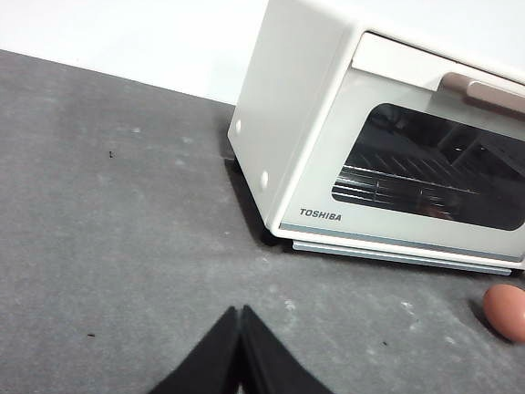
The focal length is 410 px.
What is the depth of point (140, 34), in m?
0.662
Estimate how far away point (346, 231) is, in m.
0.384
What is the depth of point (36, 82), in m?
0.563
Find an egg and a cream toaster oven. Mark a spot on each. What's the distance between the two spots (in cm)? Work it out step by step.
Egg: at (503, 301), depth ≈ 38.9 cm
Cream toaster oven: at (334, 146), depth ≈ 32.6 cm
Difference in the image plane ≈ 21.9 cm
Depth difference = 38.9 - 32.6 = 6.3 cm
Total distance = sqrt(difference in the image plane^2 + depth difference^2) = sqrt(21.9^2 + 6.3^2) = 22.8 cm
